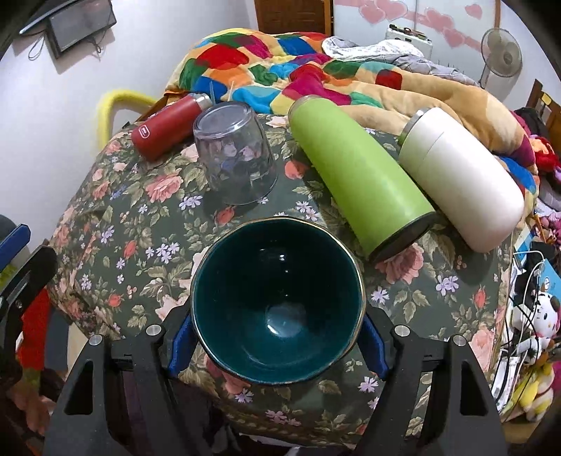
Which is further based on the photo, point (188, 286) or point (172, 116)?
point (172, 116)

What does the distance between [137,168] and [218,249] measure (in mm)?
286

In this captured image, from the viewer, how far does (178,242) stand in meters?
0.206

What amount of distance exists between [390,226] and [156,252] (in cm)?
21.5

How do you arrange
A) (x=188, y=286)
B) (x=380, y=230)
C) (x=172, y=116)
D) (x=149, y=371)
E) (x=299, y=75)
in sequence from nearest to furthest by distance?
1. (x=149, y=371)
2. (x=380, y=230)
3. (x=188, y=286)
4. (x=172, y=116)
5. (x=299, y=75)

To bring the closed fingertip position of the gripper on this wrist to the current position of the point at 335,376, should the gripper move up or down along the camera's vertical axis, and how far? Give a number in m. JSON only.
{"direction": "down", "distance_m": 0.073}

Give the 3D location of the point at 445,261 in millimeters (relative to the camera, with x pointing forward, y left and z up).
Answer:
(158, -164, -28)

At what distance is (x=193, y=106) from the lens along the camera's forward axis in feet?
0.828

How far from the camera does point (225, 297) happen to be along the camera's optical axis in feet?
0.349

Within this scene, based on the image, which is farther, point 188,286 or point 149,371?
point 188,286

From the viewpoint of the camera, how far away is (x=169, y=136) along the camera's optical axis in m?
0.257

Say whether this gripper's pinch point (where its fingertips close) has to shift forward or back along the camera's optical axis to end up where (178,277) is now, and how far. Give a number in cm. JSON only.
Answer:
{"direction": "forward", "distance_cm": 5.9}

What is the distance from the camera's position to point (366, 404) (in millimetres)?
117

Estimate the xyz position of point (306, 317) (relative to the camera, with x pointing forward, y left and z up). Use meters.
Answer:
(0.123, -0.020, -0.052)

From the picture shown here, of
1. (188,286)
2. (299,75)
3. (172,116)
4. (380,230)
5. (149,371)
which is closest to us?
(149,371)

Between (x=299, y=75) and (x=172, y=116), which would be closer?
(x=172, y=116)

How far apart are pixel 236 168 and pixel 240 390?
0.603ft

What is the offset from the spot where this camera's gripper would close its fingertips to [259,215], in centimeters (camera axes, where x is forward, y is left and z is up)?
(7.8, 1.5, 5.2)

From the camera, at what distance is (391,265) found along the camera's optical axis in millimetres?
166

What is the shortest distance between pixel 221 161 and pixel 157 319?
156 millimetres

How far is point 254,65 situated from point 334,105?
1.868 ft

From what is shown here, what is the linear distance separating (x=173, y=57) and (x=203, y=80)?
46.44 inches

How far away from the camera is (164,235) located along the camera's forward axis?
0.213m

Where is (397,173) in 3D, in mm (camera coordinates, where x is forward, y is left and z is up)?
(136, -91, 43)

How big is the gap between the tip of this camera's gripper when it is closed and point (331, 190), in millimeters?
100

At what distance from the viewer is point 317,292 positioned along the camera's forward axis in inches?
4.57

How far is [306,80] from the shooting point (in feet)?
1.431
